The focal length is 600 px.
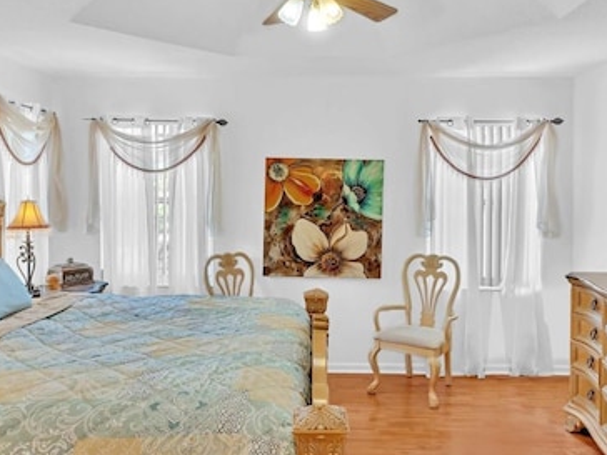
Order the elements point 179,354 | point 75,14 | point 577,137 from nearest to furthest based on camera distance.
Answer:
point 179,354, point 75,14, point 577,137

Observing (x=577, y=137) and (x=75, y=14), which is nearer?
(x=75, y=14)

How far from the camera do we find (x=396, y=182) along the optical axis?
5.28m

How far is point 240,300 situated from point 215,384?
1631 millimetres

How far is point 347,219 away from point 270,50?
1.63m

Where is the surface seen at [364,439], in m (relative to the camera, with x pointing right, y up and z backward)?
(0.38, -1.33, -3.85)

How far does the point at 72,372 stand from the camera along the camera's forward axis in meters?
2.31

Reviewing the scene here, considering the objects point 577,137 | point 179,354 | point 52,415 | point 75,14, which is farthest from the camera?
point 577,137

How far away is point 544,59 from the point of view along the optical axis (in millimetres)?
4460

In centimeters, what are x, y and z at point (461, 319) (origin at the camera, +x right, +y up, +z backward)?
(138, -80, -529)

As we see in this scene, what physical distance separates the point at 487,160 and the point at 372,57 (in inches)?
58.1

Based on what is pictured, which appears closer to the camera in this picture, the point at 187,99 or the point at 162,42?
the point at 162,42

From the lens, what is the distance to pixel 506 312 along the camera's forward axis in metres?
5.28

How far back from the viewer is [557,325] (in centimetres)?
534

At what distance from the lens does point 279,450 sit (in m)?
1.93

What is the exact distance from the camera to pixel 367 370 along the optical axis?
5331 mm

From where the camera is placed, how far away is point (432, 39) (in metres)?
4.11

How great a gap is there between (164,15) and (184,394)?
2.66 metres

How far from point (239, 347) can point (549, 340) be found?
3.58 metres

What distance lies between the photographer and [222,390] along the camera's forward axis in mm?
2140

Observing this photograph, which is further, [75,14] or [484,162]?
[484,162]

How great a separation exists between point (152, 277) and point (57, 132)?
4.89 feet

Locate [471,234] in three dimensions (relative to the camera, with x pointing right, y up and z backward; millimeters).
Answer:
(1455, -54, -5225)
